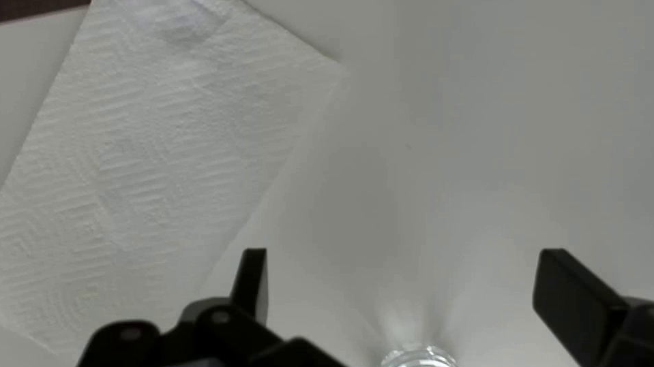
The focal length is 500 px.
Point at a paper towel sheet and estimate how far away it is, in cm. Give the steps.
Pixel: (189, 90)
Endpoints: (35, 121), (244, 222)
Apparent size = sqrt((244 - 35)^2 + (222 - 121)^2) = 232 px
True size: about 15.3 cm
Depth = focal length * true size / apparent size = 500 * 15.3 / 232 = 33.0 cm
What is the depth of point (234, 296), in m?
0.128
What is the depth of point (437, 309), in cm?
35.2
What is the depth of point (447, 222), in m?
0.335
